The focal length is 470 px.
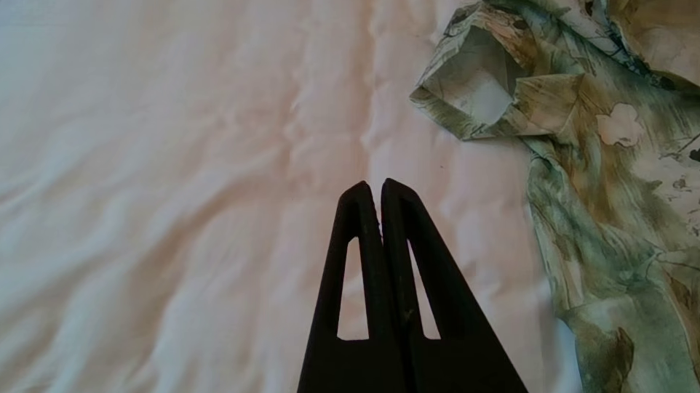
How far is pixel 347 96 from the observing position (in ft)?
1.36

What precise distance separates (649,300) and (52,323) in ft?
1.21

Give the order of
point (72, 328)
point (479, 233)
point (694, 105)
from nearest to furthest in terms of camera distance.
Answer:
point (72, 328) < point (479, 233) < point (694, 105)

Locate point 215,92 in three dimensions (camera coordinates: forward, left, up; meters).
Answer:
(0.404, 0.116, 0.089)

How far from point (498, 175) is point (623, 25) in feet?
0.62

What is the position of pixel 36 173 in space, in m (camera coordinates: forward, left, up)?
(0.348, 0.238, 0.017)

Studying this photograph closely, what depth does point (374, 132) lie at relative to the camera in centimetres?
39.4

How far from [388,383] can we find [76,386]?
275 mm

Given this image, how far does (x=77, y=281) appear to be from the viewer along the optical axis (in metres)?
0.30

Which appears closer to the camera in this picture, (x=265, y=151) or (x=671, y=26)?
(x=265, y=151)

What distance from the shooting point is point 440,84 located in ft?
1.39

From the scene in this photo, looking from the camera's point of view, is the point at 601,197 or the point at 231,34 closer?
the point at 601,197

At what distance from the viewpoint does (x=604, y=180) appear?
37.7 cm

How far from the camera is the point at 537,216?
13.50 inches

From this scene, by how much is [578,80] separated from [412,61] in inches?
5.54

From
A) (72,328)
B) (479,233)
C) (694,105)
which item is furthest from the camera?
(694,105)

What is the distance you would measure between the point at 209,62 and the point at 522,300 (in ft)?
1.07

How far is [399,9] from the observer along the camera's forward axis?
47.3cm

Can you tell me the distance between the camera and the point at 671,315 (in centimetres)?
26.9

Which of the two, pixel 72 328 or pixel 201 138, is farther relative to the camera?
pixel 201 138

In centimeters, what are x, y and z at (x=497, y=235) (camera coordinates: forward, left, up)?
(34.0, -10.6, -2.9)

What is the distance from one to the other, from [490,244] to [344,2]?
0.29 meters

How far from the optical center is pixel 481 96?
1.346 feet
